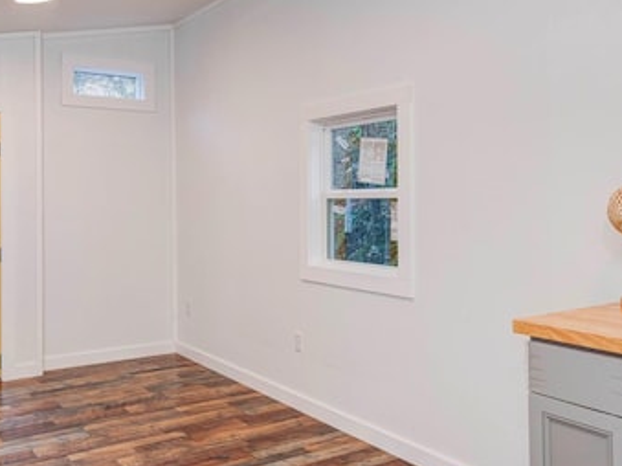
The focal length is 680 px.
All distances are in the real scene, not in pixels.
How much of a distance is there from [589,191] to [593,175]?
0.06 meters

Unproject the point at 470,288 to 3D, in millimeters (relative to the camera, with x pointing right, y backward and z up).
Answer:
(678, -2958, -236)

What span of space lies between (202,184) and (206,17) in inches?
48.7

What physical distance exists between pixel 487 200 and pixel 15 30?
350cm

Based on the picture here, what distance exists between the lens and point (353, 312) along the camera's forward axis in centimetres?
365

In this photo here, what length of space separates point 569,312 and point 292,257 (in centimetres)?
218

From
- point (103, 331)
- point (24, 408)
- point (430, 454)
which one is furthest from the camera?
point (103, 331)

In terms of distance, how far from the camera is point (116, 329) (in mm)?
5247

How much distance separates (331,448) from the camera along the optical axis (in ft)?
11.5

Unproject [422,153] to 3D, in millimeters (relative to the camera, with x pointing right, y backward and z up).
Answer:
(514, -3157, 373)

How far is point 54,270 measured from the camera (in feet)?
16.2

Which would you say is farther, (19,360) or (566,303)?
(19,360)

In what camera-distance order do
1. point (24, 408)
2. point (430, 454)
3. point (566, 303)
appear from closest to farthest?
point (566, 303), point (430, 454), point (24, 408)

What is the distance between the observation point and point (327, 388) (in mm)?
3879

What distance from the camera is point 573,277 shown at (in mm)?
2567

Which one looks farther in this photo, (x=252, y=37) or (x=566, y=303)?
(x=252, y=37)

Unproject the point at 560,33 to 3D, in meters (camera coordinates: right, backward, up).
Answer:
(0.93, -2.57, 0.75)

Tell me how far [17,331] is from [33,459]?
166 centimetres

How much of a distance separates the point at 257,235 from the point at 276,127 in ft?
2.39

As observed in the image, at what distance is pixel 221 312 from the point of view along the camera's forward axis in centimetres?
491

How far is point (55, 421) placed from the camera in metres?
3.87

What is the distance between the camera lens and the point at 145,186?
5323mm
